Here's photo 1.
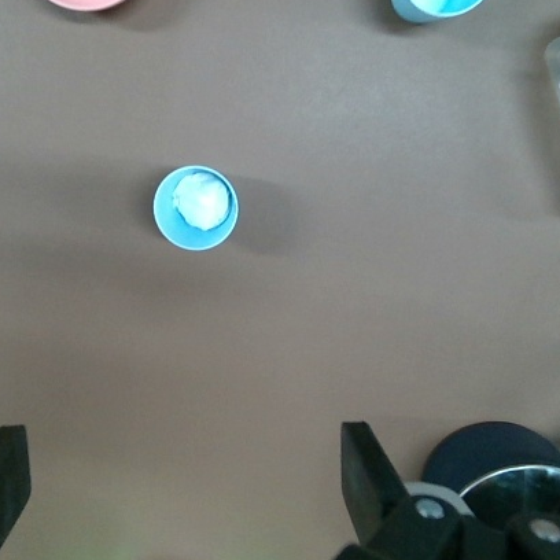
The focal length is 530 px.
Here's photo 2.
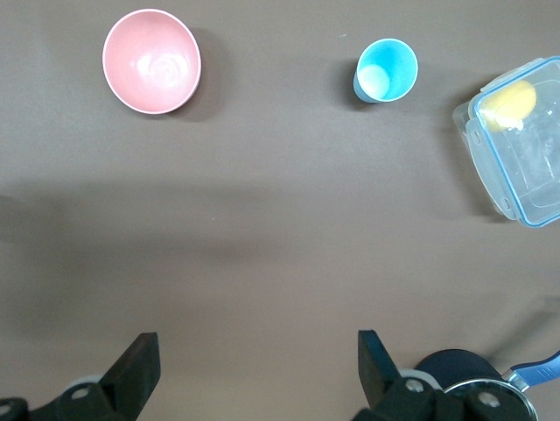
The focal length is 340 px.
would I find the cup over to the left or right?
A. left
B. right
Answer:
B
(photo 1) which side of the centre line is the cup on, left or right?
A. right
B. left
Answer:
B
